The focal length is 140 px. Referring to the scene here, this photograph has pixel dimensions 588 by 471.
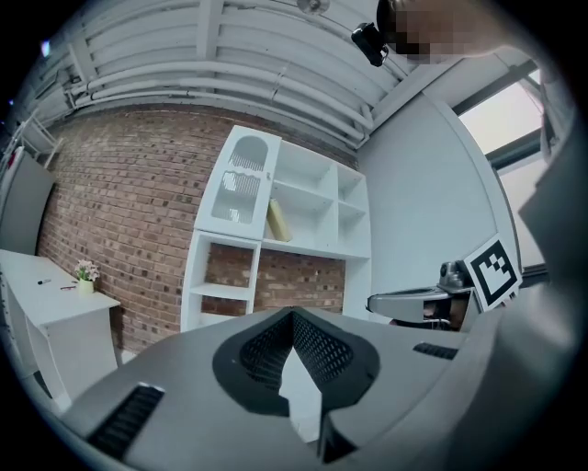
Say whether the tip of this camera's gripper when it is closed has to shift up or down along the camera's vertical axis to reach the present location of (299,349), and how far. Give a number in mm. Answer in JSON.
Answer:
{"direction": "down", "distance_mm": 29}

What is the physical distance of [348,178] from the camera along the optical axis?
100.9cm

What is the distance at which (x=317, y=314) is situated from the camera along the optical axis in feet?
0.311

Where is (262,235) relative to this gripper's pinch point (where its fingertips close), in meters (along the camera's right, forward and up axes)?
(-0.149, 0.494, 0.059)

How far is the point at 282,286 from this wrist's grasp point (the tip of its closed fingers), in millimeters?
866

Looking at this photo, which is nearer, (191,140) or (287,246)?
(287,246)

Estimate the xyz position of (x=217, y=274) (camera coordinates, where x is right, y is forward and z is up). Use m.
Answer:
(-0.473, 0.775, -0.236)

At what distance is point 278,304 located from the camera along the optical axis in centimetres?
88.5

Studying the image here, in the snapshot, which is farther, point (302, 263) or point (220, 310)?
point (302, 263)

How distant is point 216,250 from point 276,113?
4.634ft

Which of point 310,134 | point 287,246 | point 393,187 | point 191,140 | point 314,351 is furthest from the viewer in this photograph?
point 310,134

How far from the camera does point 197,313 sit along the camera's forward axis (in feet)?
1.877

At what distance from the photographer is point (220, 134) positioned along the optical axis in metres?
0.945

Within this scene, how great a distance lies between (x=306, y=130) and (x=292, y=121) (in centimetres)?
17.7

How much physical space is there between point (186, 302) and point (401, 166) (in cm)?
175.7

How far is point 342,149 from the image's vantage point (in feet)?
4.818

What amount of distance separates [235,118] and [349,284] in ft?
5.838

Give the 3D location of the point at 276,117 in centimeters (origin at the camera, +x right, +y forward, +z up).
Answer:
(-18.6, 116.7, 122.7)

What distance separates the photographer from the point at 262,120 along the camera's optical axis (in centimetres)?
113.3

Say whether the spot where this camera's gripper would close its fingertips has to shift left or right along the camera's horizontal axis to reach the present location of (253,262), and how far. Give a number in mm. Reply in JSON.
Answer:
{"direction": "left", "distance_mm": 199}

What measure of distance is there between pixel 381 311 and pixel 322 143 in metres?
1.685

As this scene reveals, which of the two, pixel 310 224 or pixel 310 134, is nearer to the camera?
pixel 310 224

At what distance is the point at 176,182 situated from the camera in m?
0.766

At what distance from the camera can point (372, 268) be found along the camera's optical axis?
116.6 cm

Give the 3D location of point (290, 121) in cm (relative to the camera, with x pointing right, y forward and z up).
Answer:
(-3.6, 122.1, 120.7)

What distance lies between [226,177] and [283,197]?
1.177 feet

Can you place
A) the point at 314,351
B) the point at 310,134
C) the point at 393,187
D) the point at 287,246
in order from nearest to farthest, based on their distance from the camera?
the point at 314,351 < the point at 287,246 < the point at 393,187 < the point at 310,134
